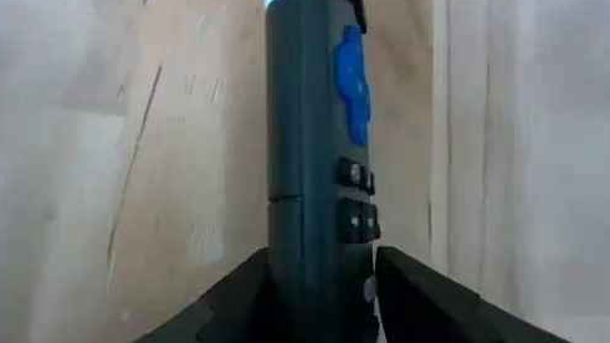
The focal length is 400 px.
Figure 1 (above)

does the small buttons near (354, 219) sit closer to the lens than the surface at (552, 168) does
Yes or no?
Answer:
Yes.
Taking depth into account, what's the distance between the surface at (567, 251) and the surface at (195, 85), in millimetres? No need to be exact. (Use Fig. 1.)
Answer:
139 millimetres.
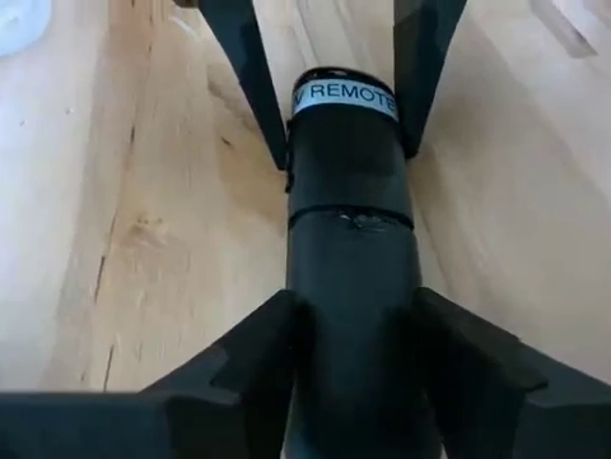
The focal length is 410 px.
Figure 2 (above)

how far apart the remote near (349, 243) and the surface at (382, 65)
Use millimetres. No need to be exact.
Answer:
115 millimetres.
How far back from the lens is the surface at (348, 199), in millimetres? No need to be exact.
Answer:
124 millimetres.
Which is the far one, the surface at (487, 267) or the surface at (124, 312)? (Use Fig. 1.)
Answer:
The surface at (487, 267).
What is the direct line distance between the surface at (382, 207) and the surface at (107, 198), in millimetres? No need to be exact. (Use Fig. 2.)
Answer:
105 millimetres.
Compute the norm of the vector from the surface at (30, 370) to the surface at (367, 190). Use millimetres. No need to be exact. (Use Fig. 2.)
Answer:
117 millimetres.
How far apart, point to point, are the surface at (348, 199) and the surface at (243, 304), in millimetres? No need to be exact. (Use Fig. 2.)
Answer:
48 millimetres.
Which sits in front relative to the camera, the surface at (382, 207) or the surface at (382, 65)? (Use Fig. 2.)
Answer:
The surface at (382, 207).
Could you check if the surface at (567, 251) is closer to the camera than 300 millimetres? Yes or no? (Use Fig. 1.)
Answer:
Yes.
